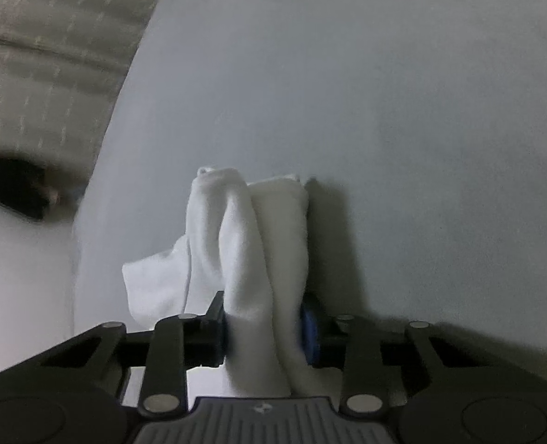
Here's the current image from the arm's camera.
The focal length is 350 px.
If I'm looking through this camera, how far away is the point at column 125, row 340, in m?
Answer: About 0.083 metres
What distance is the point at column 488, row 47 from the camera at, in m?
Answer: About 0.110 metres
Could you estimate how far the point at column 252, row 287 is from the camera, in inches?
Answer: About 4.9 inches
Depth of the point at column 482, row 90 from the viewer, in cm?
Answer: About 11.2 centimetres
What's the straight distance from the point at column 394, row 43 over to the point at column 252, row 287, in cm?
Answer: About 14.0 centimetres
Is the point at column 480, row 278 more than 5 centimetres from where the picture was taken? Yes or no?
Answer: Yes
